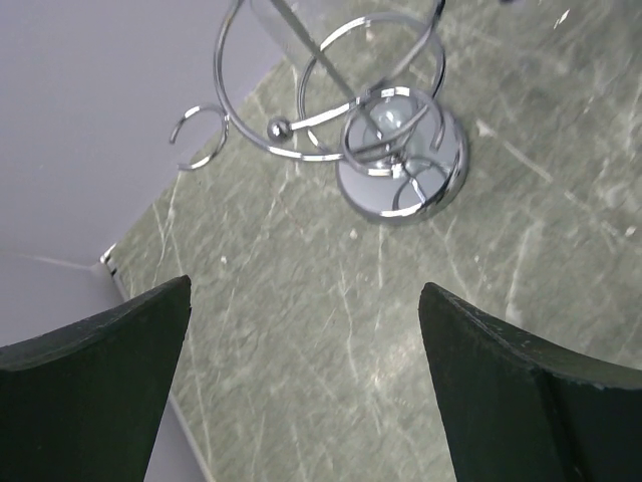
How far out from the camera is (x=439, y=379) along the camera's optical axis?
0.124 metres

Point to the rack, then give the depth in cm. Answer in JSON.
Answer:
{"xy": [401, 166], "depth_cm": 42.0}

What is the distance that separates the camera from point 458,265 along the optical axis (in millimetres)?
396

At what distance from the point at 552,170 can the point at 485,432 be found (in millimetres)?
358

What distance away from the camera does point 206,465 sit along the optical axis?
0.486 metres

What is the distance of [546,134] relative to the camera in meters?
0.382

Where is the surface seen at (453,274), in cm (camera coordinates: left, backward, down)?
(-13.6, -39.7, 3.1)

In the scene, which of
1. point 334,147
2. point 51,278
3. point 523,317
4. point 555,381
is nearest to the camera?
point 555,381

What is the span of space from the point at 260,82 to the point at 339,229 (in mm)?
256

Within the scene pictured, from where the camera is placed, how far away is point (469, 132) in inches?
16.34

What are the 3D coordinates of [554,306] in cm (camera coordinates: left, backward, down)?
(-21.3, -35.3, 5.7)

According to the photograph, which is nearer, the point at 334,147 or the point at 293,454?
the point at 293,454

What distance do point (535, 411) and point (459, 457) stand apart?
0.155ft

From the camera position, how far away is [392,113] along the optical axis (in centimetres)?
41.3

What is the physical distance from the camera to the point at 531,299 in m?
0.363

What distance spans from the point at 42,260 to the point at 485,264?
0.616 meters

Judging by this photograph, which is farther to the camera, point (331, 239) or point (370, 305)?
point (331, 239)

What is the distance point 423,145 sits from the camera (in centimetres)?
41.4
